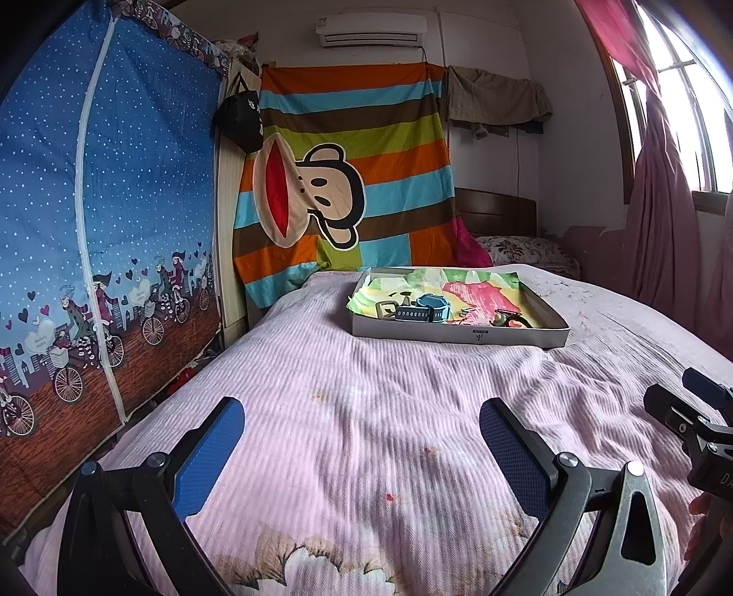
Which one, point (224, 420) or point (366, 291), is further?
point (366, 291)

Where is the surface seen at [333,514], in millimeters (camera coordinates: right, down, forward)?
(-18, 118, 142)

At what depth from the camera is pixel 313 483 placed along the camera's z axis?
0.528 feet

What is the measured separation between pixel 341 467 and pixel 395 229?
1.532 metres

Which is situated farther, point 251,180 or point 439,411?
point 251,180

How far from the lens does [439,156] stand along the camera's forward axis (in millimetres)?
1466

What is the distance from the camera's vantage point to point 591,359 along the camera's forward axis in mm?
298

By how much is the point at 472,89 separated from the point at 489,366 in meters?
1.978

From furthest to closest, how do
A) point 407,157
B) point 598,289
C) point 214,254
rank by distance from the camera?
point 407,157 → point 214,254 → point 598,289

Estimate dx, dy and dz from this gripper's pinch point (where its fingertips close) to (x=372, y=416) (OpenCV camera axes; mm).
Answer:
(9, 50, 106)

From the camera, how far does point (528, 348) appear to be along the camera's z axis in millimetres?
344

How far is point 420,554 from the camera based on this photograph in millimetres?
115

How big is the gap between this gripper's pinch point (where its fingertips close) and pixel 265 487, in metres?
0.093

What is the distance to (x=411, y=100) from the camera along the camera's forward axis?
144.9 cm

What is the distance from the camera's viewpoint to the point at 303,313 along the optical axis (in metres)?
0.417

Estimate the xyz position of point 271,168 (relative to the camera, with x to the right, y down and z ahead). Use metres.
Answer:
(-0.511, -0.847, 1.361)

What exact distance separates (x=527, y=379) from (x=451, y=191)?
4.754ft

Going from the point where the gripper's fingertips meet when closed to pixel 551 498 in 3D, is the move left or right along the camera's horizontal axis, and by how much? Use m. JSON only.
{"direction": "right", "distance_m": 0.050}

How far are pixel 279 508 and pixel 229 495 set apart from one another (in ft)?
0.105

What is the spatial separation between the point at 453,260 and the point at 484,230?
48.7 centimetres

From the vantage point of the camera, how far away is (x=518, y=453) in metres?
0.073

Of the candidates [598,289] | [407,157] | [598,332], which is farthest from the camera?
[407,157]

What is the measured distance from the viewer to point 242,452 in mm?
164

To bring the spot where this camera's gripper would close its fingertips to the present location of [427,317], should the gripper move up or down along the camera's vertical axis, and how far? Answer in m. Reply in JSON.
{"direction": "up", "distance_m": 0.038}

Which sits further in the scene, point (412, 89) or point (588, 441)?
point (412, 89)

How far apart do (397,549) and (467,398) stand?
7.36 inches

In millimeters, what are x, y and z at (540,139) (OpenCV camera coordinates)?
(1295, -1311, 1433)
